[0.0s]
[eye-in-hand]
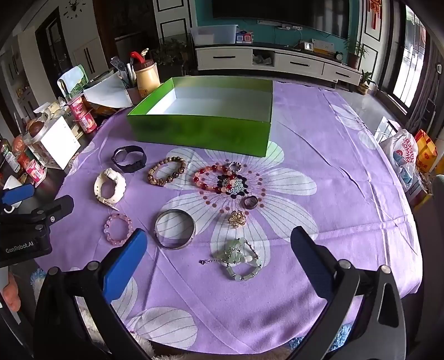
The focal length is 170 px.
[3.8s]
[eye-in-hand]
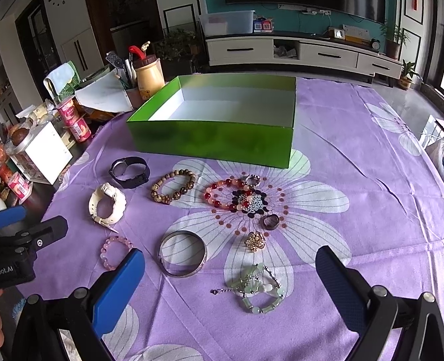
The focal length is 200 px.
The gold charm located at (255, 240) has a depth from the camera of 22 centimeters.
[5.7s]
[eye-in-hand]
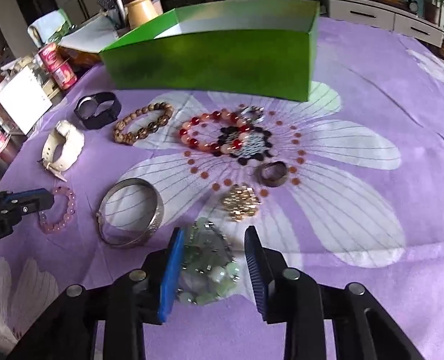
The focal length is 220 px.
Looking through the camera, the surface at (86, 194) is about 18 centimeters away.
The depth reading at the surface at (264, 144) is 18 centimeters.
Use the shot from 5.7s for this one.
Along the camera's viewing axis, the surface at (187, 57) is 21 centimeters out.
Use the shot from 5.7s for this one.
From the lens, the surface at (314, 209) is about 14 centimeters away.
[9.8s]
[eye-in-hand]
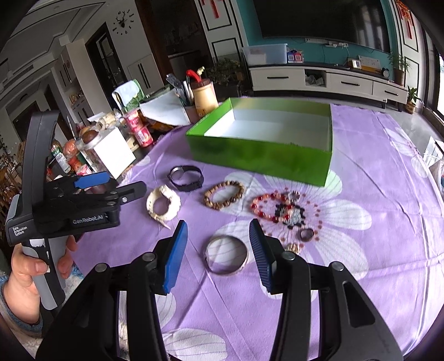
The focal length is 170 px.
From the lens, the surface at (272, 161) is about 27 centimeters away.
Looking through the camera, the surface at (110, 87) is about 288 centimeters away.
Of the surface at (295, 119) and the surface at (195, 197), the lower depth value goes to the surface at (195, 197).
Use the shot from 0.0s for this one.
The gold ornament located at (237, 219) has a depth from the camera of 22 centimeters.
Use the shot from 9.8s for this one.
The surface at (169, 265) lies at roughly 7 centimeters from the camera.
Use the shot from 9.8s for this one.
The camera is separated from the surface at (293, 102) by 36 centimeters.
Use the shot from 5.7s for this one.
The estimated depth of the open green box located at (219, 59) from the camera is 20 centimeters.
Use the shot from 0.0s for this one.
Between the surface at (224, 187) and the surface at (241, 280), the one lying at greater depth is the surface at (224, 187).
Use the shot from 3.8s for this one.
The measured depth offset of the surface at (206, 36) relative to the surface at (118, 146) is 113 centimeters.
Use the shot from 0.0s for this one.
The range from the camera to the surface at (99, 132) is 39 centimeters.
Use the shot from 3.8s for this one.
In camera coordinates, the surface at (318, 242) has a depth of 21 centimeters.
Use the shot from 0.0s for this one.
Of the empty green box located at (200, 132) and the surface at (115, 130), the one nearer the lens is the empty green box located at (200, 132).
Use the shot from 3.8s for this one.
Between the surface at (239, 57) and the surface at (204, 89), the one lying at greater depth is the surface at (239, 57).
